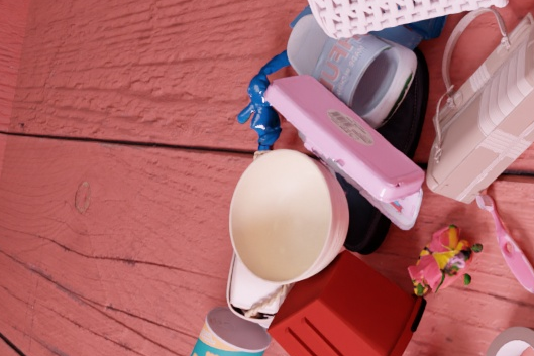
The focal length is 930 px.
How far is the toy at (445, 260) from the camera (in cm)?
100.2
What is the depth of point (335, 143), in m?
0.987
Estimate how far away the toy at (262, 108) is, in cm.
137.2
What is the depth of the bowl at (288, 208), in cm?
104.4
